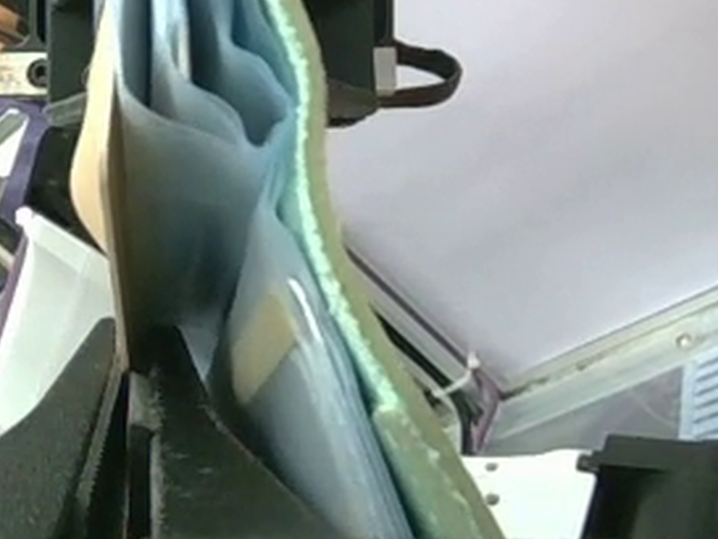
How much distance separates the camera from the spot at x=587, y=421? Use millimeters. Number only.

747

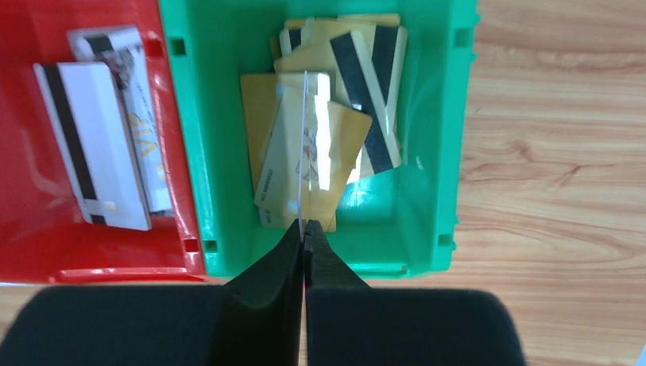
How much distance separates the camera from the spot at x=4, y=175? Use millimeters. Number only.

181

